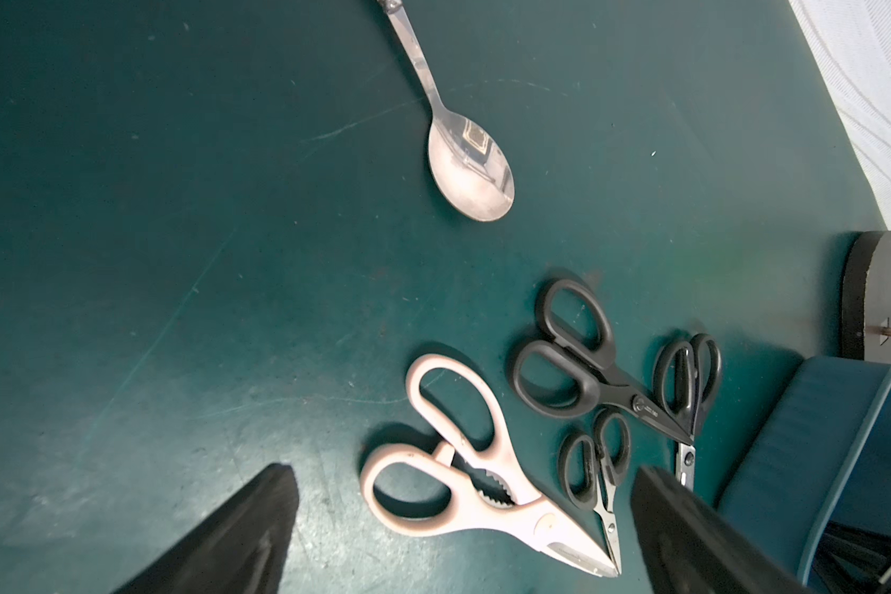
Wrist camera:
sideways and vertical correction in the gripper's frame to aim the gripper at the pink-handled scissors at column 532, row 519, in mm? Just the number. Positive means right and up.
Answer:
(37, -111)
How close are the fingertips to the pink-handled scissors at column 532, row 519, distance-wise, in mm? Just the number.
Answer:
131
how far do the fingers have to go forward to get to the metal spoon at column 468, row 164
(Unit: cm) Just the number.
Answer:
10.0
